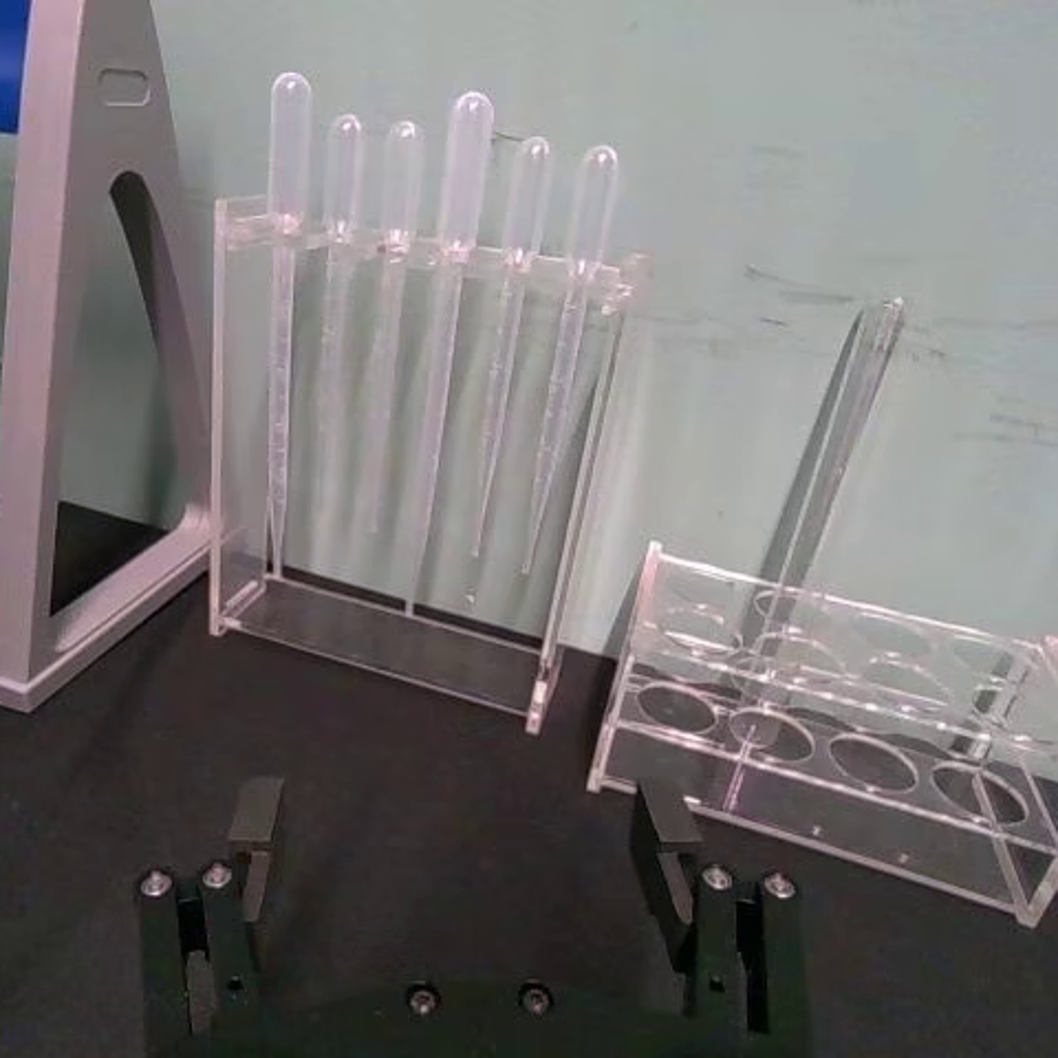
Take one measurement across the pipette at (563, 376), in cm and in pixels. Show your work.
Actual span ~ 17.4 cm
Edges: (535, 551), (602, 146)
Span in pixels = sqrt((602 - 535)**2 + (551 - 146)**2) = 411 px
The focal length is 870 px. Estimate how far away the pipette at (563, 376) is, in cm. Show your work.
Distance from the camera = focal length * actual span / span in pixels = 870 * 17.4 / 411 = 36.8 cm
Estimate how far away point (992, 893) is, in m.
0.300
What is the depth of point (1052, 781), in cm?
36.1
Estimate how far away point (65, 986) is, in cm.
23.5
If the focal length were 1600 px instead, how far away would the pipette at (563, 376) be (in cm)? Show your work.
Distance from the camera = focal length * actual span / span in pixels = 1600 * 17.4 / 411 = 67.7 cm
